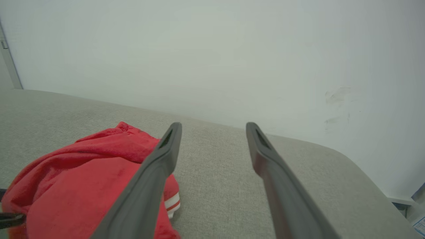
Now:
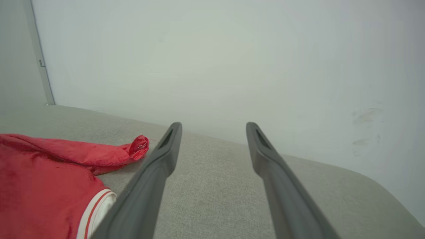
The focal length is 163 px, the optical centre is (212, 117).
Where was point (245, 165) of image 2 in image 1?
[220, 142]
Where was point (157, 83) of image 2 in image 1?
[132, 63]
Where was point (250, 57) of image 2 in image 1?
[227, 36]
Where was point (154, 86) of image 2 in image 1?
[129, 67]
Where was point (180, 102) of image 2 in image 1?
[157, 83]
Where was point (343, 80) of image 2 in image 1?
[317, 61]
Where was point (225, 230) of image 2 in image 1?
[195, 200]
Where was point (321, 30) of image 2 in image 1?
[298, 9]
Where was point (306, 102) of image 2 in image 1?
[283, 82]
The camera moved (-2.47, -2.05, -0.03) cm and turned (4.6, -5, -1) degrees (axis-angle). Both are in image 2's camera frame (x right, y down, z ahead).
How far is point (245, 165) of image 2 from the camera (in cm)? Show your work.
Same point in image 1: (220, 142)
Lens distortion: small
Without the rotation = (220, 142) rotated by (-4.6, 5, 1) degrees = (234, 156)
Parallax in x = 234 - 245 = -11 px
Pixels from centre = 234 - 212 = 22 px
Depth = (focal length * move right - pixels from centre * move ahead) / parallax = (163 * (-2.47) - 22 * (-0.03)) / (-11) = (-402.61 - (-0.66)) / (-11) = -401.95 / (-11) = 36.5 cm
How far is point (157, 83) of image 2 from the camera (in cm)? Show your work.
Same point in image 1: (132, 63)
Lens distortion: small
Without the rotation = (132, 63) rotated by (-4.6, 5, 1) degrees = (151, 78)
Parallax in x = 151 - 157 = -6 px, too small to triangulate
Depth ≈ 64.9 cm
